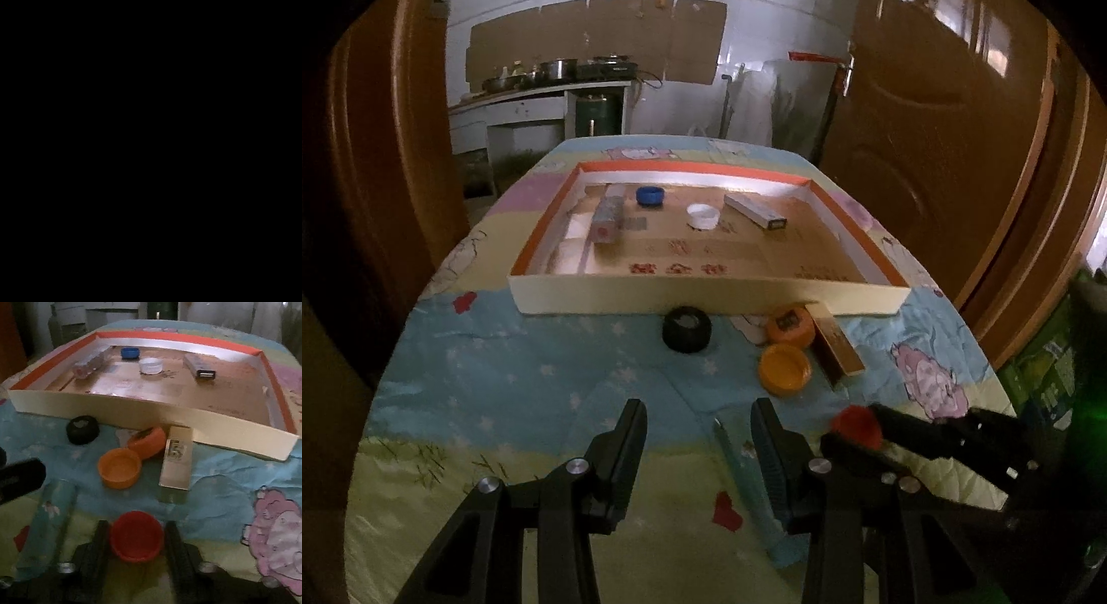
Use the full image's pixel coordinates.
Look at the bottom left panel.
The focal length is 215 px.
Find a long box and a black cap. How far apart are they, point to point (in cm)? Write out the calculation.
Long box: pixel (177, 459), depth ≈ 14.3 cm
Black cap: pixel (83, 430), depth ≈ 17.9 cm
Gap in the image plane ≈ 7.9 cm
Depth gap = 17.9 - 14.3 = 3.6 cm
Distance = √(gap in the image plane² + depth gap²) = √(7.9² + 3.6²) = 8.7 cm
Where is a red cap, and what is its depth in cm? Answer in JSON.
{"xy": [136, 541], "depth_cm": 11.2}
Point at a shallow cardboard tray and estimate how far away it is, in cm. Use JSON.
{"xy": [143, 411], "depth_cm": 17.1}
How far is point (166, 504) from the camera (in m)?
0.14
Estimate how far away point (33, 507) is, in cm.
14.3
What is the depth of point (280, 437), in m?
0.14
